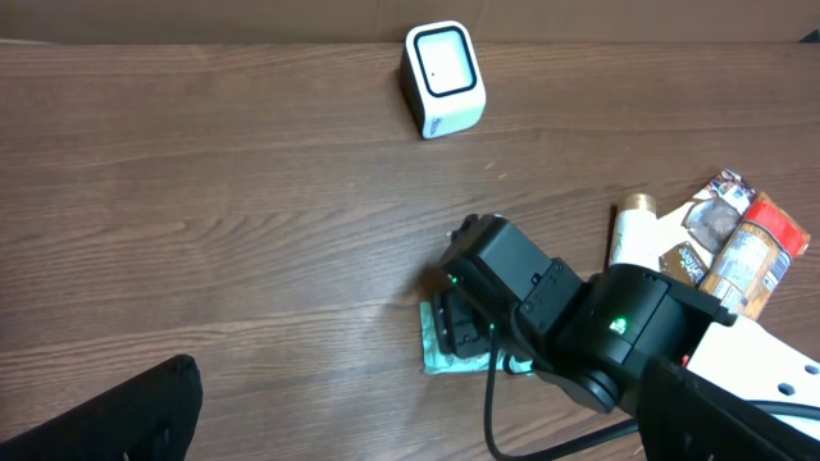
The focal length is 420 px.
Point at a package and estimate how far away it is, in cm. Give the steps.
Pixel: (770, 241)
Edges: (729, 240), (784, 276)
Apparent size = √((784 - 729)² + (276 - 240)²) = 66 px
Actual size ≈ 8.4 cm
Distance from the camera = focal length × actual size / apparent size = 420 × 8.4 / 66 = 53.5 cm
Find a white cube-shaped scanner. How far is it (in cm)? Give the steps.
Pixel: (442, 85)
Edges: (425, 25), (455, 131)
Apparent size = √((455 - 425)² + (131 - 25)²) = 110 px
Actual size ≈ 13.9 cm
Distance from the camera = focal length × actual size / apparent size = 420 × 13.9 / 110 = 53.1 cm
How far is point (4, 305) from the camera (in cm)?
43.1
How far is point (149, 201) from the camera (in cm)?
48.9
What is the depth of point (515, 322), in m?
0.287
